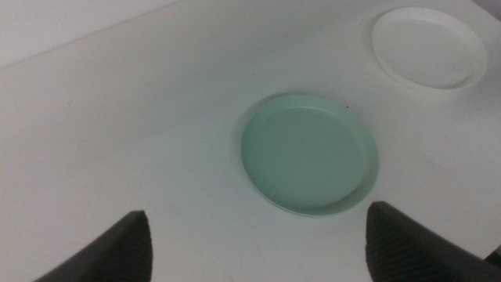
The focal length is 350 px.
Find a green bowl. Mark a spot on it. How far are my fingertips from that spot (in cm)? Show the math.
Where the fingertips would meet: at (265, 227), depth ≈ 11.9 cm
Green bowl: at (308, 150), depth ≈ 49.6 cm
Forward = object depth - fingertip depth = 49.6 - 11.9 = 37.7 cm
Right of the fingertips ≈ 7.3 cm
Down from the fingertips ≈ -1.8 cm
Distance = √(forward² + right² + down²) = √(37.7² + 7.3² + (-1.8)²) = 38.4 cm
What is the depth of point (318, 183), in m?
0.468
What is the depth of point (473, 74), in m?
0.569
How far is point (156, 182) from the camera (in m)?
0.471
